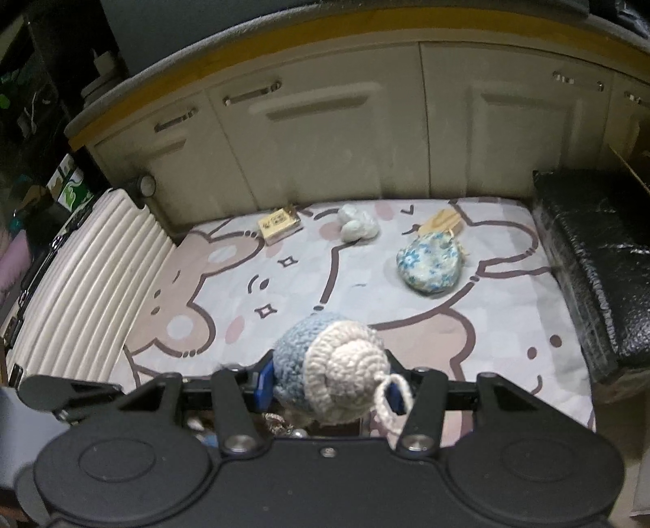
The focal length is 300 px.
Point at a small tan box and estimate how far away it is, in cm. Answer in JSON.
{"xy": [280, 224], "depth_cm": 53.4}
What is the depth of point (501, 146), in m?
0.41
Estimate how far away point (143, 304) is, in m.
0.53
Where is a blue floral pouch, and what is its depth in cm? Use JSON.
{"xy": [431, 264], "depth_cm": 39.0}
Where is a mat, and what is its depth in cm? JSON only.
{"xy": [365, 292], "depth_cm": 41.9}
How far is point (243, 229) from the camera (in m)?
0.59
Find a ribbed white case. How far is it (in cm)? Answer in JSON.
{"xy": [81, 292], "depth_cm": 38.5}
